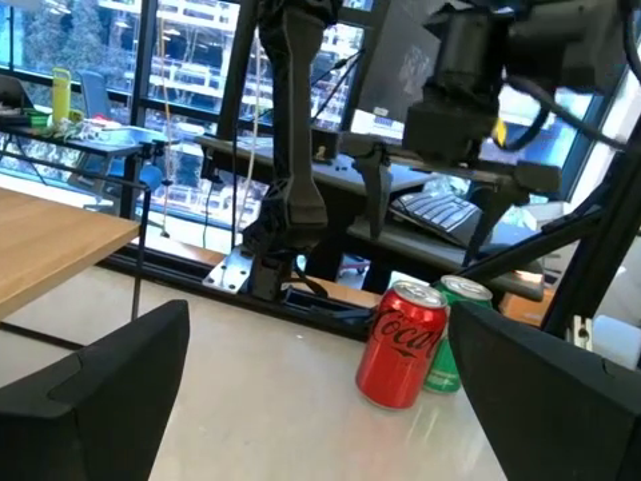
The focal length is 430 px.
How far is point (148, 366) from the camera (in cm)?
8.1
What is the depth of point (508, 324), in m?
0.086
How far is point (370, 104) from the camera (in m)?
0.758
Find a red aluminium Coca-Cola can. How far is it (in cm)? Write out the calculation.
Pixel: (410, 322)
Edges: (381, 406), (421, 285)
Span in pixels = sqrt((421 - 381)^2 + (406 - 285)^2) = 127 px
True span ≈ 12.9 cm
Distance from the camera = focal length * true span / span in pixels = 430 * 12.9 / 127 = 43.7 cm
